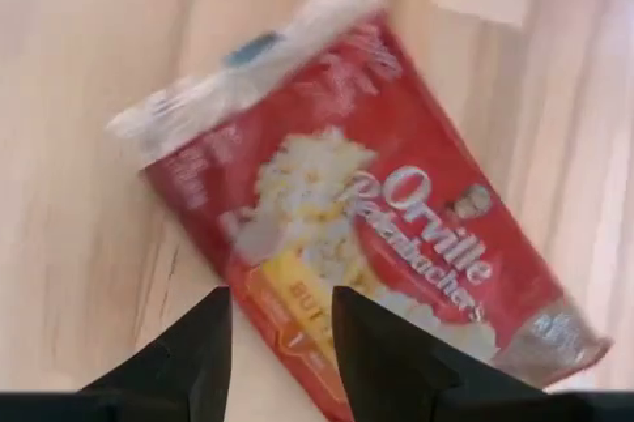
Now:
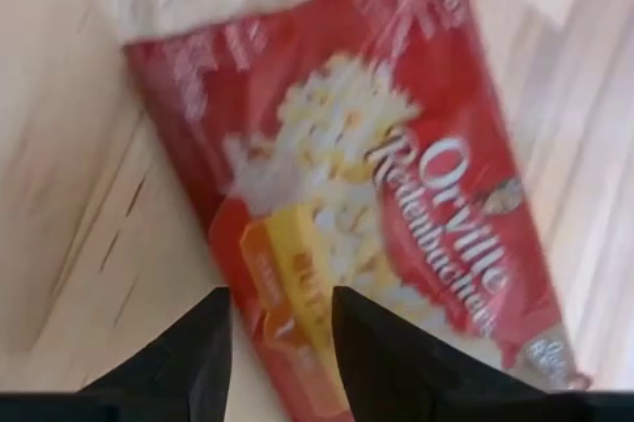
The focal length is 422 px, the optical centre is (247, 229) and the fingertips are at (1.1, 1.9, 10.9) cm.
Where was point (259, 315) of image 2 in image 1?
[274, 333]
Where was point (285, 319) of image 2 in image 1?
[295, 332]
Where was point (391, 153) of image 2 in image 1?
[356, 191]
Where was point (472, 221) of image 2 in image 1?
[446, 227]
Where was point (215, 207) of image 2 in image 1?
[224, 263]
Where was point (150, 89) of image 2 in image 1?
[166, 194]
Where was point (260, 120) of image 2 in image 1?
[244, 196]
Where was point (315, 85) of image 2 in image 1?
[278, 161]
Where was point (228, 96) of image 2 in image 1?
[217, 185]
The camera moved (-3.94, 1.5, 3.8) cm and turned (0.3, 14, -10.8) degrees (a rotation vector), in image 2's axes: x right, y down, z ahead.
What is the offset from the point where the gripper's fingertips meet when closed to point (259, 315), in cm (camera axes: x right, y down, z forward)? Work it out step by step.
In image 1: (274, 333)
Lens distortion: small
With the camera's turn undone = (274, 333) rotated by (-0.3, -14, 10.8) degrees = (150, 331)
Disparity in x = 150 - 259 = -109 px
Pixels from centre = 150 - 247 = -97 px
Depth = (focal length * move right - pixels from centre * move ahead) / disparity = (422 * (-3.94) - (-97) * 3.8) / (-109) = (-1662.68 - (-368.6)) / (-109) = -1294.08 / (-109) = 11.9 cm
Right of the camera = (x - centre x) * depth / focal length = (259 - 247) * 11.9 / 422 = 0.3 cm
Down from the camera = (y - centre y) * depth / focal length = (315 - 229) * 11.9 / 422 = 2.4 cm
Offset = (right, down, depth) - fingertips = (0.3, 2.4, 11.9) - (1.1, 1.9, 10.9) = (-0.8, 0.5, 1.0) cm
If I closed now, would that point be between the fingertips? maybe
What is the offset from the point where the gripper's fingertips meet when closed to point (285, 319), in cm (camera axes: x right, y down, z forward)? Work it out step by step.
In image 1: (295, 332)
Lens distortion: small
With the camera's turn undone = (295, 332) rotated by (-0.3, -14, 10.8) degrees = (171, 333)
Disparity in x = 171 - 285 = -114 px
Pixels from centre = 171 - 247 = -76 px
Depth = (focal length * move right - pixels from centre * move ahead) / disparity = (422 * (-3.94) - (-76) * 3.8) / (-114) = (-1662.68 - (-288.8)) / (-114) = -1373.88 / (-114) = 12.1 cm
Right of the camera = (x - centre x) * depth / focal length = (285 - 247) * 12.1 / 422 = 1.1 cm
Down from the camera = (y - centre y) * depth / focal length = (319 - 229) * 12.1 / 422 = 2.6 cm
Offset = (right, down, depth) - fingertips = (1.1, 2.6, 12.1) - (1.1, 1.9, 10.9) = (0.0, 0.7, 1.2) cm
If I closed now, would that point be between the fingertips? maybe
